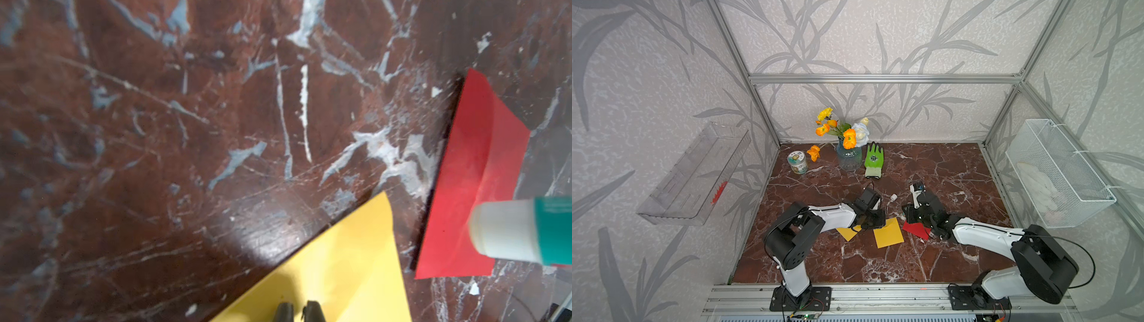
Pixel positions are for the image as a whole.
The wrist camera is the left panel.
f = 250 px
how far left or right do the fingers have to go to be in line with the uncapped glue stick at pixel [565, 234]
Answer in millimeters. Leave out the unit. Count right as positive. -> 87
